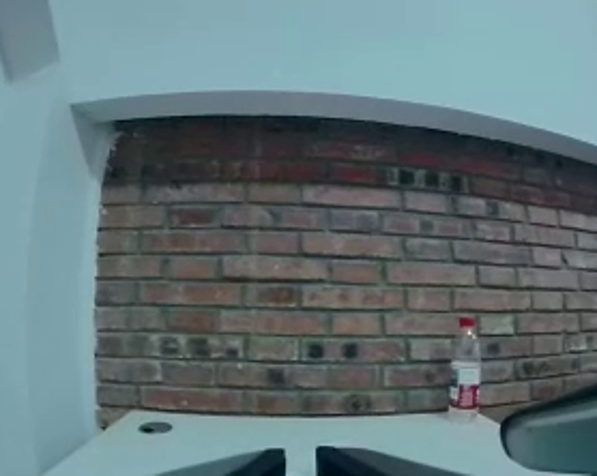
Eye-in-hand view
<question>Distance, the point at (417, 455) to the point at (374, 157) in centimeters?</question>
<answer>64.5 centimetres.</answer>
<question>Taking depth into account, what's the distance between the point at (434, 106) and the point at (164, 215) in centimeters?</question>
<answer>63.7 centimetres.</answer>
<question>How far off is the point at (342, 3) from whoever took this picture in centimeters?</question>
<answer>68.1 centimetres.</answer>
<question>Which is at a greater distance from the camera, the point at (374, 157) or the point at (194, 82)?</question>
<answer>The point at (374, 157).</answer>
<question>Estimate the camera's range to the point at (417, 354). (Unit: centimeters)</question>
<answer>68.1 centimetres.</answer>
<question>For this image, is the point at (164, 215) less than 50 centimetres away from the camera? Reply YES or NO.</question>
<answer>NO.</answer>
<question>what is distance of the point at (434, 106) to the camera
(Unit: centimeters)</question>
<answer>66.2 centimetres.</answer>
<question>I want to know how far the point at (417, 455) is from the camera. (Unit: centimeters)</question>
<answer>44.3 centimetres.</answer>
